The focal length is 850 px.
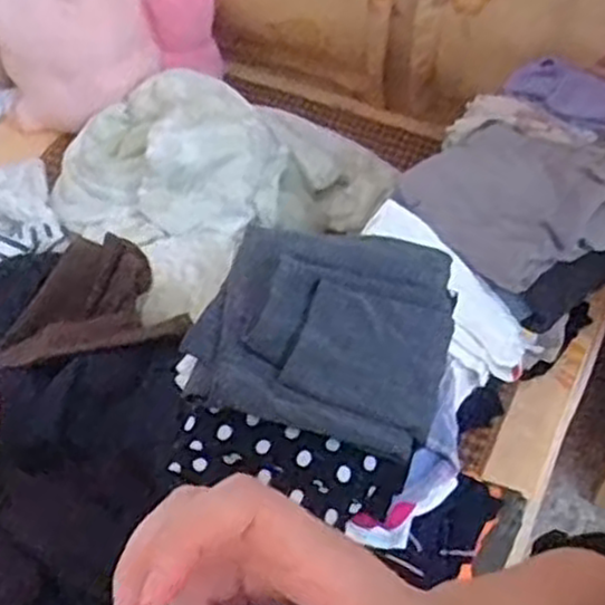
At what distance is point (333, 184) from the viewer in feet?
4.820

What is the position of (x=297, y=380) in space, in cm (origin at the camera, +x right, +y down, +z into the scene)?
(-0.5, 7.5, 81.1)

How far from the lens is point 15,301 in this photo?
1.166 metres

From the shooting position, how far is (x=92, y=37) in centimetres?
155.6

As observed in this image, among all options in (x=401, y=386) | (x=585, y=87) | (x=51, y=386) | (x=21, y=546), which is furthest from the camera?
(x=585, y=87)

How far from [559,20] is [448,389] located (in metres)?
0.766

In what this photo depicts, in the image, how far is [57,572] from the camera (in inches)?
36.62

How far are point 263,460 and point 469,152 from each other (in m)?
0.599

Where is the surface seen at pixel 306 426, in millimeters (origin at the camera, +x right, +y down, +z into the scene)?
(4, 117, 793)

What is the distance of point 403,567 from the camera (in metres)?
0.961

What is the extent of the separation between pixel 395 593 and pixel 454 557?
76.6cm

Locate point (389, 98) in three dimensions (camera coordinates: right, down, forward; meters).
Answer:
(0.170, -0.397, 1.674)

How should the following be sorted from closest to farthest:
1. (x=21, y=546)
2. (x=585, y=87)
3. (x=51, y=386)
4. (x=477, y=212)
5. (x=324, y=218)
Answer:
(x=21, y=546) → (x=51, y=386) → (x=477, y=212) → (x=585, y=87) → (x=324, y=218)

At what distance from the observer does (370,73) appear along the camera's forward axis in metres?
1.643

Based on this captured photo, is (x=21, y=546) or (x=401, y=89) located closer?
(x=21, y=546)

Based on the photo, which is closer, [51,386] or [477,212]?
[51,386]

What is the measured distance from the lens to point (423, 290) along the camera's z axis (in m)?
0.864

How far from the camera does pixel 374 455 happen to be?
0.796 meters

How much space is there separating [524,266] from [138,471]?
53.3cm

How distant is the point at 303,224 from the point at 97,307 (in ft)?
1.155

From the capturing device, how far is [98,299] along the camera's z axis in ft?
3.981

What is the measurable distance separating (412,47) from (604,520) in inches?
36.26

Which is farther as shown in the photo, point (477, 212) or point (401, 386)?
point (477, 212)
